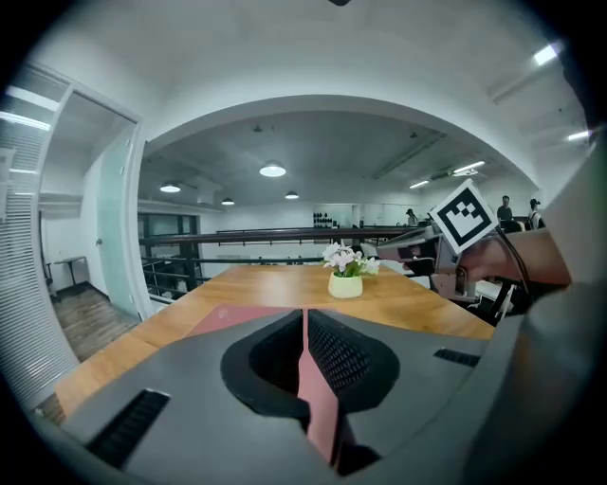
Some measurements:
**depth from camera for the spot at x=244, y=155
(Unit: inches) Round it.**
158

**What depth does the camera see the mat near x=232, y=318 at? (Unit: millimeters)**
366

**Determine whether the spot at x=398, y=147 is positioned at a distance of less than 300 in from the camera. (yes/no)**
yes

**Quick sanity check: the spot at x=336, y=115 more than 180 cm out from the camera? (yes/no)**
yes

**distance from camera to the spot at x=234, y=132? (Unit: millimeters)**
2824

